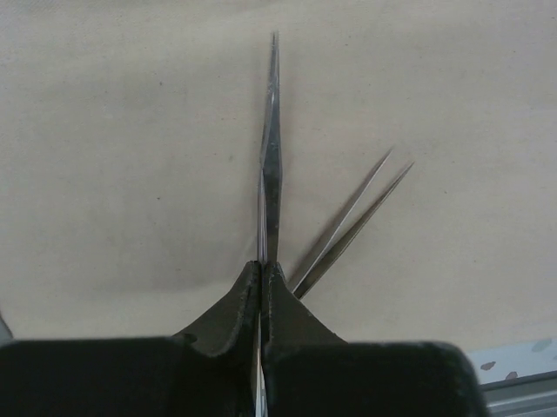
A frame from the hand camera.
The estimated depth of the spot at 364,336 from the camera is 20cm.
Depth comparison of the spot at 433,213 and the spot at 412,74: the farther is the spot at 433,213.
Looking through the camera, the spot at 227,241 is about 16cm away.
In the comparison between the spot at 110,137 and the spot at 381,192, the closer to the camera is the spot at 110,137.
